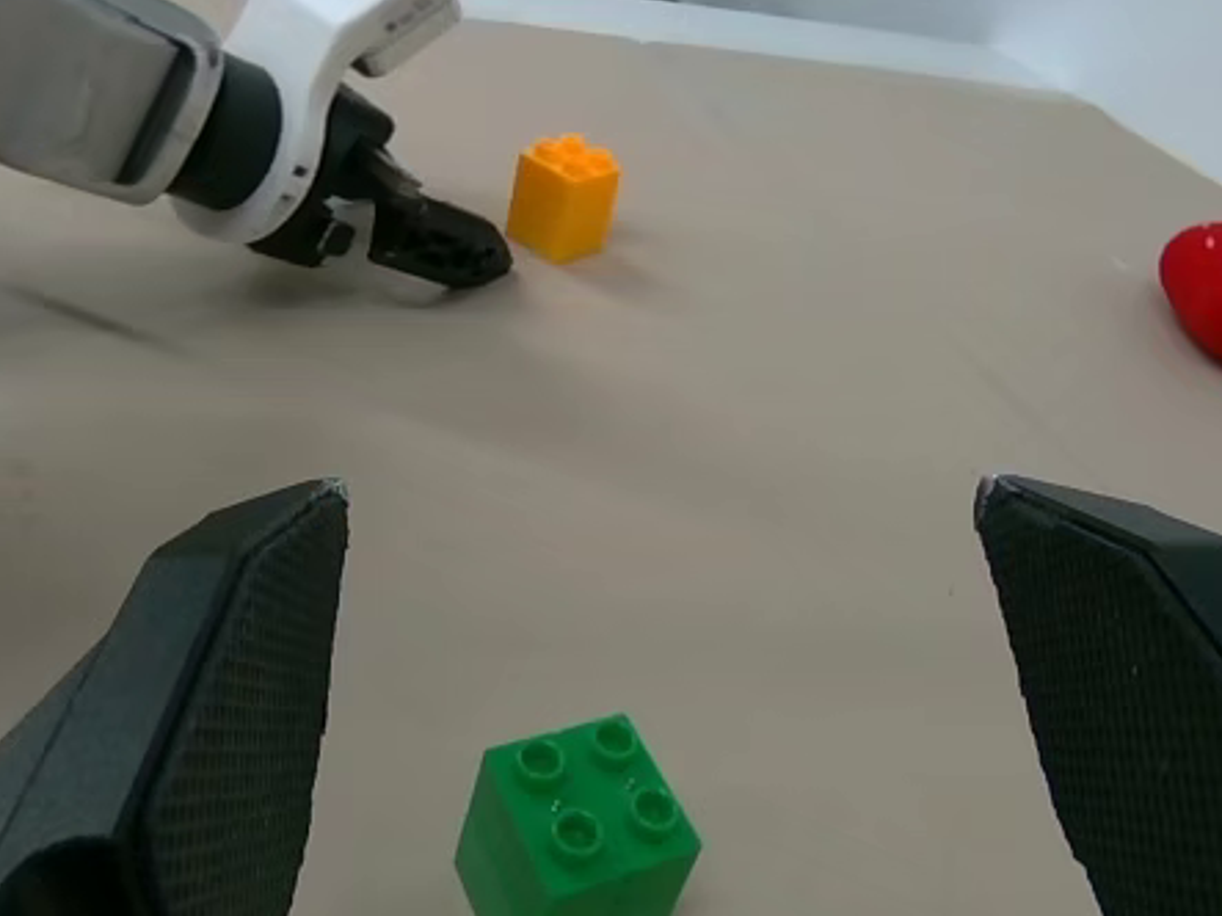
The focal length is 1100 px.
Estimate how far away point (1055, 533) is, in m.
0.09
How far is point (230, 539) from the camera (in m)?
0.08
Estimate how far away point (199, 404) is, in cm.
31.4
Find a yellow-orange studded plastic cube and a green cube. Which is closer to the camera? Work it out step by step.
Yellow-orange studded plastic cube: at (564, 188), depth ≈ 41.3 cm
Green cube: at (577, 851), depth ≈ 18.0 cm
Compare the depths: 18.0 < 41.3
Closer: green cube
